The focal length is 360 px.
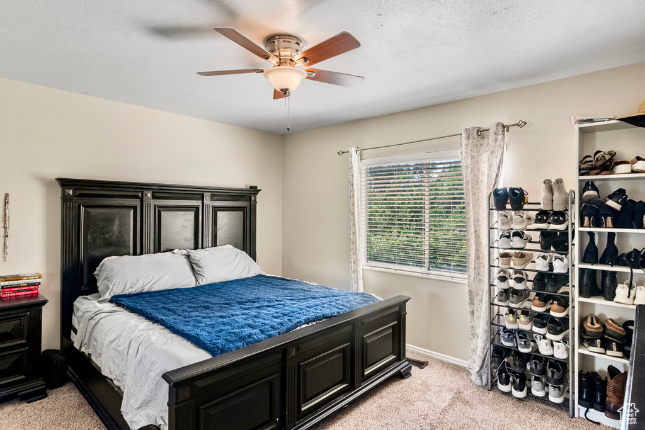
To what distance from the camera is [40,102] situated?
3117 mm

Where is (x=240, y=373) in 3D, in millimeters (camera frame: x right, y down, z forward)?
(-440, 853, 1960)

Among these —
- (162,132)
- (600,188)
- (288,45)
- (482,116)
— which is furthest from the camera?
(162,132)

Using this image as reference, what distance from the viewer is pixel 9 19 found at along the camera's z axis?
6.57ft

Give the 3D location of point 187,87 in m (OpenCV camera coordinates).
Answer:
(-1.15, -1.09, 3.09)

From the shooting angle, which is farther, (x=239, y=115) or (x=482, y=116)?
(x=239, y=115)

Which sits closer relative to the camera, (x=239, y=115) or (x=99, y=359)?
(x=99, y=359)

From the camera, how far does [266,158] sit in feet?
16.2

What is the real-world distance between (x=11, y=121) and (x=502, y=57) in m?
3.83

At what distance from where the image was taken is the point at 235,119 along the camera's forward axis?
419 centimetres

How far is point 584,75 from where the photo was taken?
273 centimetres

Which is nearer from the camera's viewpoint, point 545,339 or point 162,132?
point 545,339

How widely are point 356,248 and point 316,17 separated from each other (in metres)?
2.58

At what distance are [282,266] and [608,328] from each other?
367 centimetres

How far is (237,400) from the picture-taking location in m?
1.95

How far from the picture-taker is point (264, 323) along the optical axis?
2.33 meters

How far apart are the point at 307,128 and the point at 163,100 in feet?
5.75

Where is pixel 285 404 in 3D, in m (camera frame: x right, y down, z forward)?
(-0.23, 1.15, 2.20)

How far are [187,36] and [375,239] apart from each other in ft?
9.00

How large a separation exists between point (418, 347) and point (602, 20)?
3033 millimetres

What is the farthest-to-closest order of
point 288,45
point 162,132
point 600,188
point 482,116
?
point 162,132
point 482,116
point 600,188
point 288,45

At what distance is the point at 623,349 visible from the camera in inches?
92.3

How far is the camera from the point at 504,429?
2.37 meters
